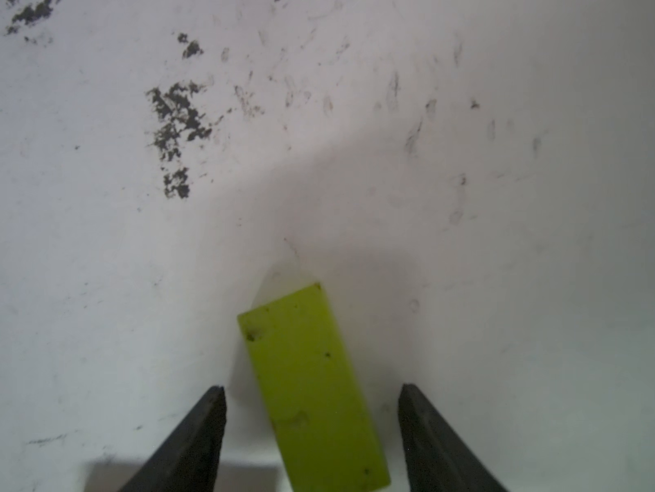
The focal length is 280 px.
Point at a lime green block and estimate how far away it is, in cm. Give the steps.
Location: (315, 402)
Edges: (269, 414), (357, 382)
Apparent span = √((357 - 269)² + (414 - 382)²) = 94 px
Physical span ≈ 2.9 cm
Distance from the camera = focal length · physical span / apparent span = 280 · 2.9 / 94 = 8.6 cm
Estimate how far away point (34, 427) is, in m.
0.11
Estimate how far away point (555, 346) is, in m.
0.10
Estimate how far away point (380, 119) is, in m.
0.11
